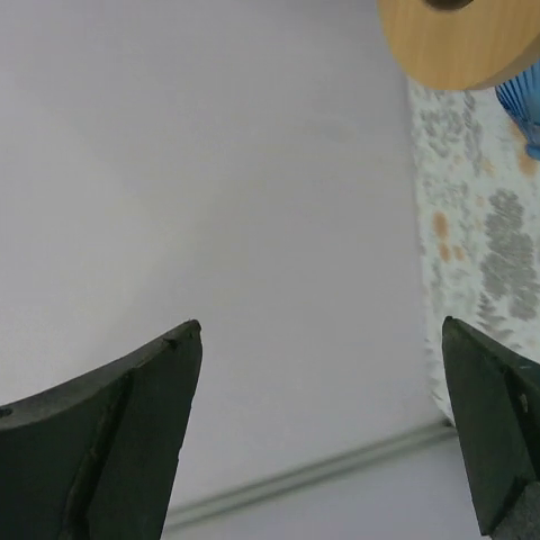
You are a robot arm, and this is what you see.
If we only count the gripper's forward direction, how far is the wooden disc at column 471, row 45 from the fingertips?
8.7cm ahead.
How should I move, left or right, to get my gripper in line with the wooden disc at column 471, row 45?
Right for the wooden disc at column 471, row 45.
